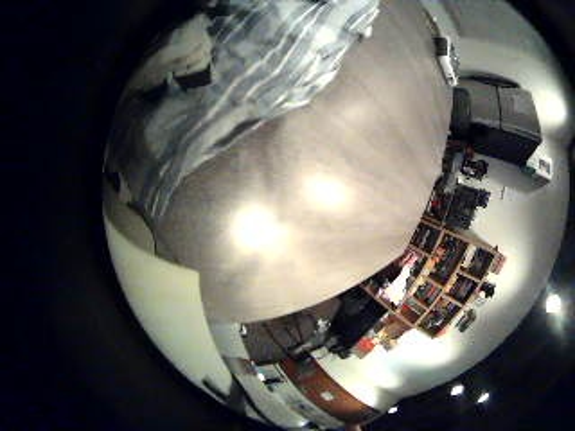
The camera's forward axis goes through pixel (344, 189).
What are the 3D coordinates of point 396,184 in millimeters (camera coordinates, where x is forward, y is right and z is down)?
(252, 100, -11)

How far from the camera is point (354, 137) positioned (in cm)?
15.6

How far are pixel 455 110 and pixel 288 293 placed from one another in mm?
1672

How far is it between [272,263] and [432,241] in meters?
2.210

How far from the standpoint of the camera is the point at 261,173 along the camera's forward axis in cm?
10.3

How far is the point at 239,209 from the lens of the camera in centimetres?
9.8

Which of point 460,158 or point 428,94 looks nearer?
point 428,94

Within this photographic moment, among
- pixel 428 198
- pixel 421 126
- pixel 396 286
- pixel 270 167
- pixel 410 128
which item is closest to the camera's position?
pixel 270 167

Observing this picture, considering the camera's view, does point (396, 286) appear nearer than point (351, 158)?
No

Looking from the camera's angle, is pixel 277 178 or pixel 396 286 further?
pixel 396 286

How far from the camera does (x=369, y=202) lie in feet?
0.692

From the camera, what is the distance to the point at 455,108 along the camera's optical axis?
93.3 cm

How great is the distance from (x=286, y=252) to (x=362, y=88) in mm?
214

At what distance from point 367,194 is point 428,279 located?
6.503 ft

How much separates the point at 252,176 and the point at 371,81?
0.177 metres

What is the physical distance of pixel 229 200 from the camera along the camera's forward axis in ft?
0.295

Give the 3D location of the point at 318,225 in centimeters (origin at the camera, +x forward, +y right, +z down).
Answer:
(15.9, -3.1, 4.3)

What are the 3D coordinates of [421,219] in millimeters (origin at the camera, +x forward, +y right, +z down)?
(1693, 1061, 418)

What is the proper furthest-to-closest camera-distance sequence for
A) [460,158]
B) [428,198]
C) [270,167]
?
[460,158] → [428,198] → [270,167]

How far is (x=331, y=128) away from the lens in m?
0.133

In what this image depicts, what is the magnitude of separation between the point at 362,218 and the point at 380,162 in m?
0.092

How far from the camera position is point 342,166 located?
156 millimetres

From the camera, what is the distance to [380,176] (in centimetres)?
21.0
